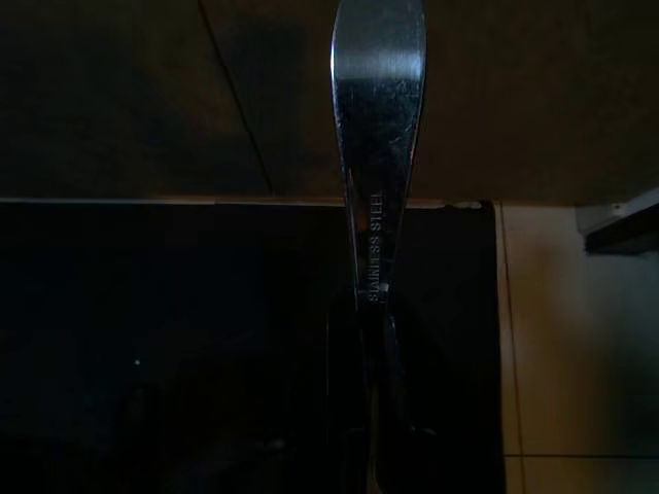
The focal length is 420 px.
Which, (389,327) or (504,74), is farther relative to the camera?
(504,74)

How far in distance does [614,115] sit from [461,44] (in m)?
0.196

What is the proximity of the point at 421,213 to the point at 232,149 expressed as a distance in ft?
1.160

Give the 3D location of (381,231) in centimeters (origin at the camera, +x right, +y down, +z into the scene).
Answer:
(1.0, -0.1, 7.9)

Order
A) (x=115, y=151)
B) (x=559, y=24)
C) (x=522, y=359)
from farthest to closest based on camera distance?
(x=522, y=359) > (x=115, y=151) > (x=559, y=24)

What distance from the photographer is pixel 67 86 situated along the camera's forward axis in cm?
37.4

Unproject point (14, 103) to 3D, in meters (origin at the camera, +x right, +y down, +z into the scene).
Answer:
(-0.310, -0.131, 0.403)

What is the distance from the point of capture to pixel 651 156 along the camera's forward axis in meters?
0.472

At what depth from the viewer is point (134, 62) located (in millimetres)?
339

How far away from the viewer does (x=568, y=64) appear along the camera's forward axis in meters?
0.329

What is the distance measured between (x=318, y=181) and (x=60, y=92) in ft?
1.013

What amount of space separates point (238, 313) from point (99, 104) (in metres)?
0.374

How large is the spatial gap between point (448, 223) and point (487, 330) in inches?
7.38

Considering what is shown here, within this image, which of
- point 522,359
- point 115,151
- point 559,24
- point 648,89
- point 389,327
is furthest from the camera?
point 522,359

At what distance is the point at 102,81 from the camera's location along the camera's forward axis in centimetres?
36.5

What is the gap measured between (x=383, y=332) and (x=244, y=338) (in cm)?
60.6

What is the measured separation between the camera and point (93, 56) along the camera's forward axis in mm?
332

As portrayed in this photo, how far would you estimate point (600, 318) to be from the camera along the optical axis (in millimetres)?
707

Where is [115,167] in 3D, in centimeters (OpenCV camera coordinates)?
(-28.6, -9.3, 54.8)

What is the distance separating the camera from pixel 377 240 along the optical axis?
3.14 inches

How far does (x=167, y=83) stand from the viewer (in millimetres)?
364

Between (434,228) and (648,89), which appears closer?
(648,89)

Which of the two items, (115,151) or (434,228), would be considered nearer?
(115,151)
